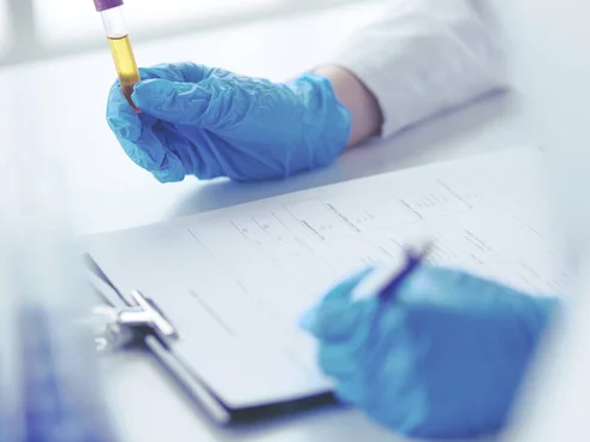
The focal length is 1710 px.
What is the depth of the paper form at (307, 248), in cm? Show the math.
Edges: (121, 291), (550, 202)
Actual span ≈ 22.9 cm
Apparent span = √((550 − 121)² + (291 − 202)²) = 438 px
Distance from the camera = focal length × actual span ÷ apparent span = 1710 × 22.9 ÷ 438 = 89.4 cm
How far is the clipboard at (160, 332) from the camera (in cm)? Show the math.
Edges: (83, 259), (336, 404)
Actual span ≈ 14.0 cm
Apparent span = √((336 − 83)² + (404 − 259)²) = 292 px
Distance from the camera = focal length × actual span ÷ apparent span = 1710 × 14.0 ÷ 292 = 82.0 cm
